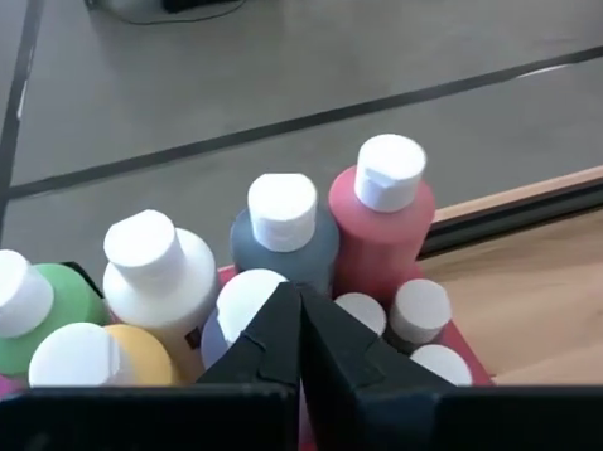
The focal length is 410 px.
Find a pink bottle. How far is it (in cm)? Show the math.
Pixel: (380, 195)
Edges: (337, 221), (430, 221)
Size in the image = 430 − 337 = 93 px
Physical size ≈ 4.2 cm
Depth = focal length × physical size / size in the image = 410 × 4.2 / 93 = 18.5 cm
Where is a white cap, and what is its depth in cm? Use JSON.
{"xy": [1, 291], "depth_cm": 14.5}
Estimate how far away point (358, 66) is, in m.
1.90
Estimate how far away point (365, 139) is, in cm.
161.5
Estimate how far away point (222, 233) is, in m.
1.40
